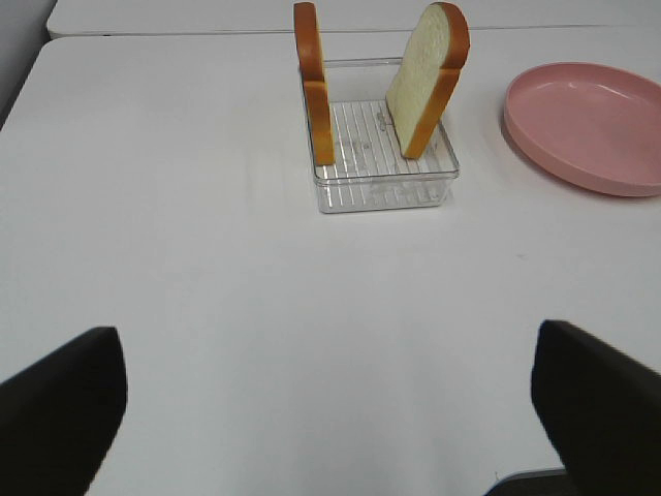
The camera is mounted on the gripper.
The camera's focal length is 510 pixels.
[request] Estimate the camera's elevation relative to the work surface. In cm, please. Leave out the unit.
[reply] 35.4
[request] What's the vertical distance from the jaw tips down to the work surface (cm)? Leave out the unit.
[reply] 24.3
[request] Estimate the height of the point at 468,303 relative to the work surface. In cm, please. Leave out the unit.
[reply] 0.0
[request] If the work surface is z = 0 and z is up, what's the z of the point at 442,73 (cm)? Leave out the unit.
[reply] 11.3
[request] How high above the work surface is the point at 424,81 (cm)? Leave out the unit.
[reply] 8.9
